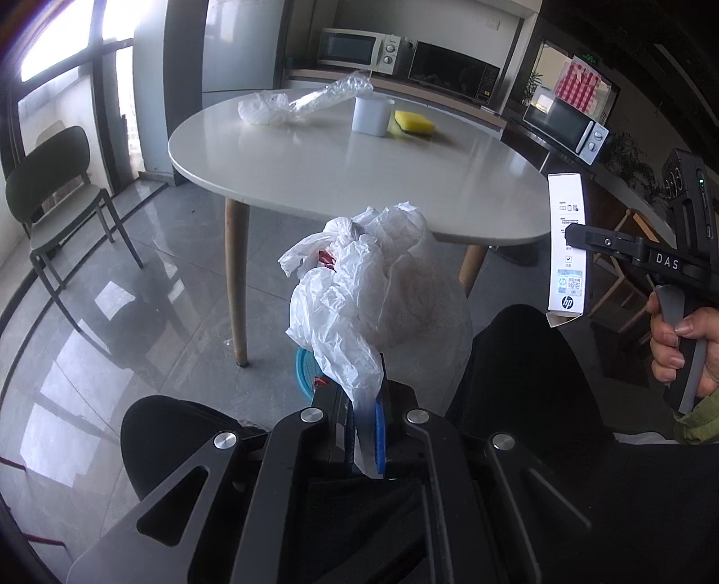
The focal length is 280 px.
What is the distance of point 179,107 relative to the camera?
107.8 cm

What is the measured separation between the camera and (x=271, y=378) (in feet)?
2.723

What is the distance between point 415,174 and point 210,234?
4.088ft

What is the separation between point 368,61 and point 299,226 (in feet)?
3.167

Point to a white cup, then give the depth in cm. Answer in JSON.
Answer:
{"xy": [372, 116], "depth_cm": 33.7}

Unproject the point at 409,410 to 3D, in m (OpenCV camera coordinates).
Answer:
(0.015, 0.037, 0.083)

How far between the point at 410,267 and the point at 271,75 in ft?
4.887

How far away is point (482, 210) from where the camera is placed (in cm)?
27.4

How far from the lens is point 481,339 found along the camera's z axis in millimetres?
501

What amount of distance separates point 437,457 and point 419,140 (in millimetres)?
457

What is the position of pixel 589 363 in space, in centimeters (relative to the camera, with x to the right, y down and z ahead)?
(123.9, 36.2, 110.0)

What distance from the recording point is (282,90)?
57.9 centimetres

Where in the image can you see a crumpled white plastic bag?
(359, 292)

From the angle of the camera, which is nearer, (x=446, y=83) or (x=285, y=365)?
(x=285, y=365)

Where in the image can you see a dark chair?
(54, 189)

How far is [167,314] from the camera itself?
893 millimetres

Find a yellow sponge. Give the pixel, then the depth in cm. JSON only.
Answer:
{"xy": [414, 123], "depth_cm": 39.6}

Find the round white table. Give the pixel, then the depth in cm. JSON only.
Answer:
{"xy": [314, 170], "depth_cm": 25.9}

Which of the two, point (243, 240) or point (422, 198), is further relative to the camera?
point (243, 240)

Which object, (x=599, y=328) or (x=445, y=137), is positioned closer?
(x=445, y=137)

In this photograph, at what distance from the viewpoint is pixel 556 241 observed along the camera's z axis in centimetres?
17.3

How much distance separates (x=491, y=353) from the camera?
451mm
